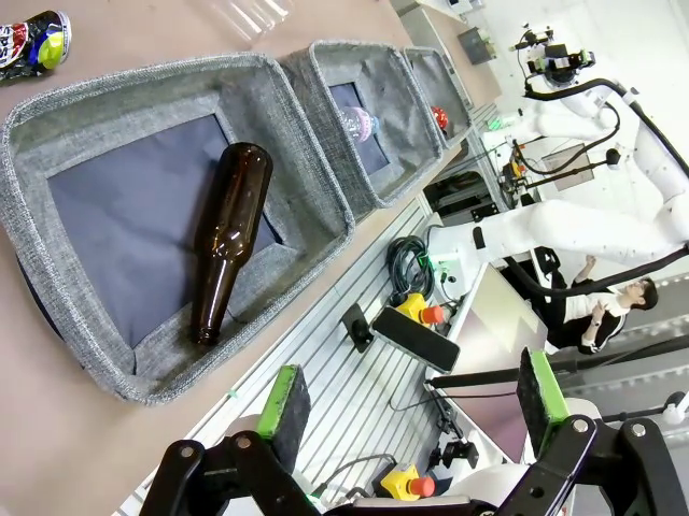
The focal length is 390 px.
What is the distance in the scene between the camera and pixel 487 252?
919 millimetres

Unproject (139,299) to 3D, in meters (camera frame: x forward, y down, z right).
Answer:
(0.289, 0.029, -0.169)

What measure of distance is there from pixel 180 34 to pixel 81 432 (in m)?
0.42

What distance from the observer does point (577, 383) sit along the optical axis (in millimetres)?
2651

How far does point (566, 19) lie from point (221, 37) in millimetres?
3104

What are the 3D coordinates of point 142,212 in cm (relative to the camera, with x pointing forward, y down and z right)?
(30.7, -4.5, -17.6)

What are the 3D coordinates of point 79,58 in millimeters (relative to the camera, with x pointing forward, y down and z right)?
(272, -196, -254)

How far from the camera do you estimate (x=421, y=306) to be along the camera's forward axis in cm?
82.4

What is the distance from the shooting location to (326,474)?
22.50 inches

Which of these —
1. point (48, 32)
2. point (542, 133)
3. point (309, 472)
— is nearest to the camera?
point (48, 32)

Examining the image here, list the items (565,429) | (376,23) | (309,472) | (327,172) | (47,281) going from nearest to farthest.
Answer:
(565,429), (47,281), (327,172), (309,472), (376,23)

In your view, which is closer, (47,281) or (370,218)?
(47,281)

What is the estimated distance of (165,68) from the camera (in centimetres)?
26.0

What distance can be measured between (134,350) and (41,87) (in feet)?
0.82

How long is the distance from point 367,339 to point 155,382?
0.52m

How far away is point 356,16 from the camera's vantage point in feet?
2.45

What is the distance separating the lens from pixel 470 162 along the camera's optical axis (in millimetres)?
1826

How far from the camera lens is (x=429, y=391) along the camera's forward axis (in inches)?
34.33

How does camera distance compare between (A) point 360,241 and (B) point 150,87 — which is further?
(A) point 360,241

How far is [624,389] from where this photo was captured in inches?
89.87

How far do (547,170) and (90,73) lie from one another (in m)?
2.59

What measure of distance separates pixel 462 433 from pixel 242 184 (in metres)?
0.74
